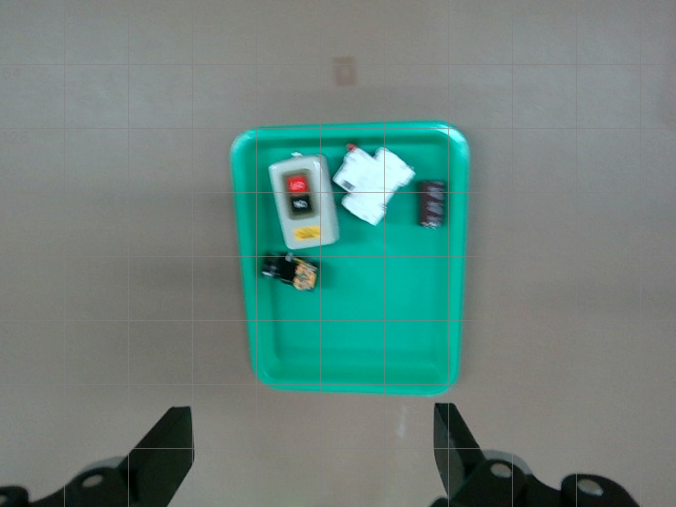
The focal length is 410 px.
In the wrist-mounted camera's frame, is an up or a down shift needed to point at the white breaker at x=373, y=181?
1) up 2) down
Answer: 1)
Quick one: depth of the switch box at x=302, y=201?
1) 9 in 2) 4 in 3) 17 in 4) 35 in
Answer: 3)
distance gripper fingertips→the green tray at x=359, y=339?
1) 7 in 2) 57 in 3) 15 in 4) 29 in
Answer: 3)
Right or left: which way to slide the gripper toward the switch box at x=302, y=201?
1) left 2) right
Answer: 1)
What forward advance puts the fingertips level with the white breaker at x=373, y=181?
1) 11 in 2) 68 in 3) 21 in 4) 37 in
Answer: 1)
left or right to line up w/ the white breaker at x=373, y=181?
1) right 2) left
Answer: 1)
